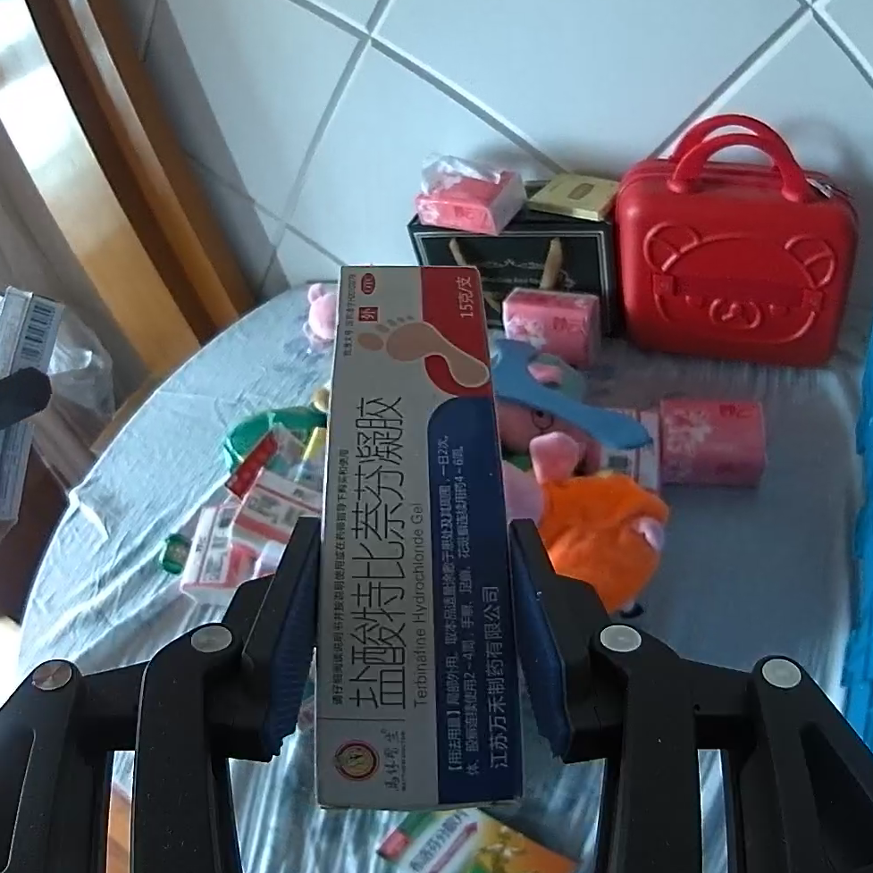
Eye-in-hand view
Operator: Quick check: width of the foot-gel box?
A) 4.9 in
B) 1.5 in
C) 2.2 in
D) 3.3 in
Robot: B) 1.5 in
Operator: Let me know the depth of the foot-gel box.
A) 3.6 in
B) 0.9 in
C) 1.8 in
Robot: A) 3.6 in
